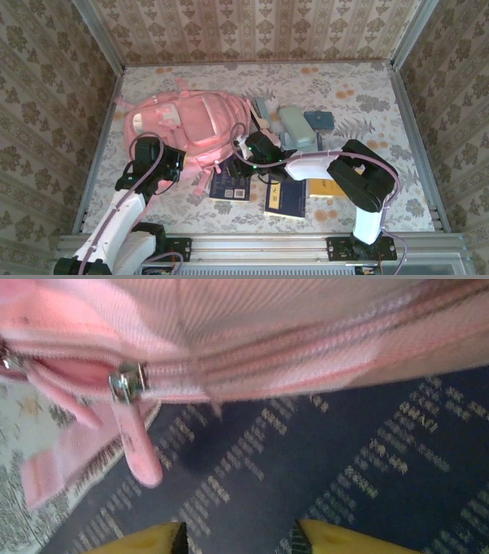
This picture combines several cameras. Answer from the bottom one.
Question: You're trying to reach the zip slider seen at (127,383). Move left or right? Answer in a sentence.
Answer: For alignment with the zip slider seen at (127,383), the direction of travel is left.

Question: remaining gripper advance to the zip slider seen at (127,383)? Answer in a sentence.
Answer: Ignoring sideways offset, the zip slider seen at (127,383) is ahead of the fingertips along the approach axis by 2.7 centimetres.

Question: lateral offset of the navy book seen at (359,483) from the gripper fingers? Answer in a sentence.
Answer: The horizontal offset in the image from the tool tip to the navy book seen at (359,483) is 3.4 centimetres right.

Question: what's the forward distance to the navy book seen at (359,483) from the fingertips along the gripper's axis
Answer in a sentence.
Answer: The navy book seen at (359,483) lies ahead of the gripper tips, along the gripper axis, by 1.7 centimetres.

